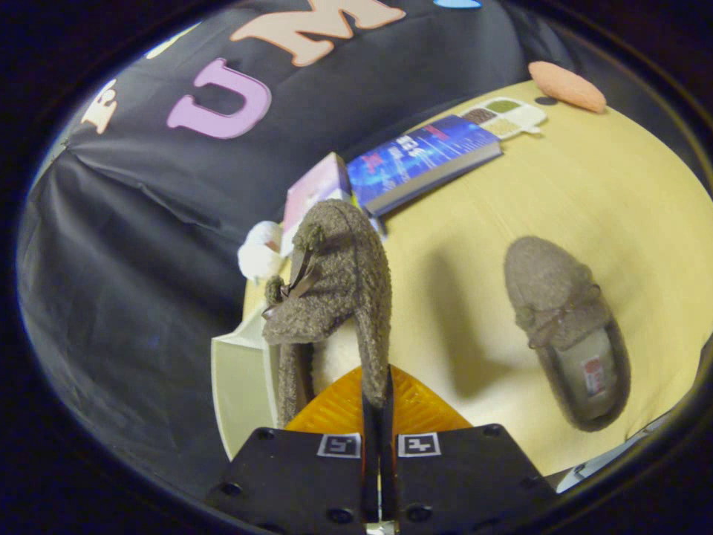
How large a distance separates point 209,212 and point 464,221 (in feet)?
2.866

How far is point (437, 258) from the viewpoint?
325 mm

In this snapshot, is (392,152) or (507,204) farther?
(392,152)

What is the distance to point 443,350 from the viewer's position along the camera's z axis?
10.34 inches

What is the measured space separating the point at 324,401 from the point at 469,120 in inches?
22.59

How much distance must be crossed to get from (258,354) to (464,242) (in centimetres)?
37.7

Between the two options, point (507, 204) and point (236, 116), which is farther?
point (236, 116)

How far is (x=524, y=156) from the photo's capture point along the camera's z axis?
283mm

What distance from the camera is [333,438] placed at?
0.204ft

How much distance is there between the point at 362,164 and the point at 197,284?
0.703 m

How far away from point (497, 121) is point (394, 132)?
401 mm

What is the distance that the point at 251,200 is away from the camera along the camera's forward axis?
80.1cm

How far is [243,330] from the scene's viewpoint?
261 mm

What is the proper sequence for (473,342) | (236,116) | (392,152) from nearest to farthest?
1. (473,342)
2. (392,152)
3. (236,116)

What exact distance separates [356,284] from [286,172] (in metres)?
0.764

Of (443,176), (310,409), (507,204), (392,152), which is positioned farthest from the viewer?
(392,152)

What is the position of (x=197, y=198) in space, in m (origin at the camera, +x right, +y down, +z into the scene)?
(-0.591, -0.293, 0.724)

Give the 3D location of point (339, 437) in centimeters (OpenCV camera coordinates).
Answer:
(-0.8, 6.5, 6.3)

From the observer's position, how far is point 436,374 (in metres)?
0.254

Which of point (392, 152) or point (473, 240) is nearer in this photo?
point (473, 240)

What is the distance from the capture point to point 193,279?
721 mm

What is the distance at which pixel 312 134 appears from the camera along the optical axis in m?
0.637

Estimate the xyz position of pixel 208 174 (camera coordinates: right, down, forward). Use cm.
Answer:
(-51.7, -36.9, 66.6)
